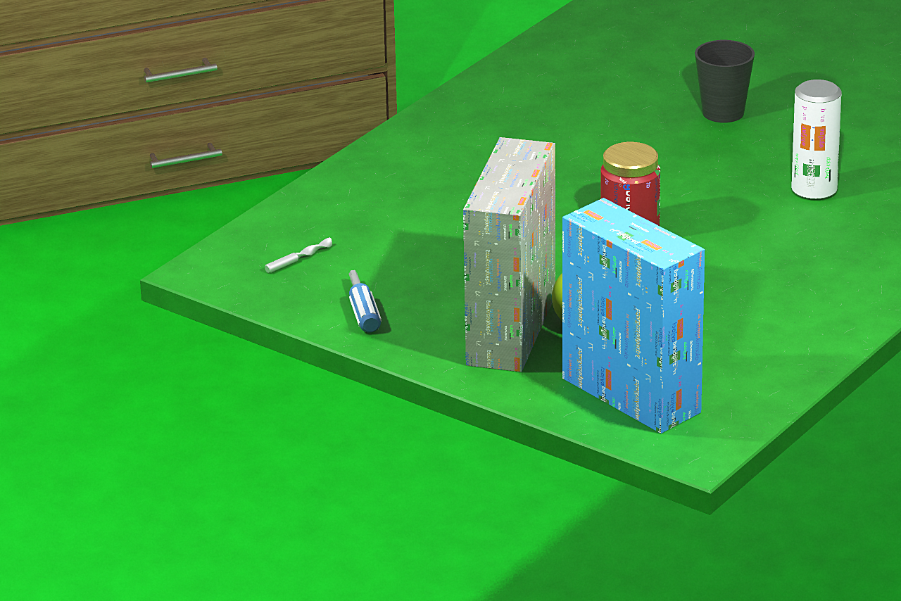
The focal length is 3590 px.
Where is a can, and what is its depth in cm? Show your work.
Position in the image: (816, 139)
Edges: (813, 200), (818, 80)
Size in pixels = √((818 - 813)² + (200 - 80)²) = 120 px
True size ≈ 14.1 cm
Depth = focal length · true size / size in pixels = 3590 · 14.1 / 120 = 421.8 cm
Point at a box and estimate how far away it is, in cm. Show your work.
Position in the image: (633, 314)
Edges: (633, 213), (633, 418)
Size in pixels = 418 - 213 = 205 px
True size ≈ 21.7 cm
Depth = focal length · true size / size in pixels = 3590 · 21.7 / 205 = 380.0 cm
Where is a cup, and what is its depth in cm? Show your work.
Position in the image: (723, 79)
Edges: (724, 40), (724, 122)
Size in pixels = 122 - 40 = 82 px
True size ≈ 10.1 cm
Depth = focal length · true size / size in pixels = 3590 · 10.1 / 82 = 442.2 cm
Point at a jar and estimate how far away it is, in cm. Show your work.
Position in the image: (632, 179)
Edges: (600, 184), (659, 184)
Size in pixels = 659 - 600 = 59 px
True size ≈ 6.7 cm
Depth = focal length · true size / size in pixels = 3590 · 6.7 / 59 = 407.7 cm
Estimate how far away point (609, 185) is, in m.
4.045
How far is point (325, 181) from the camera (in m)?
4.212
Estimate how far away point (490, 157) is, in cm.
385.0
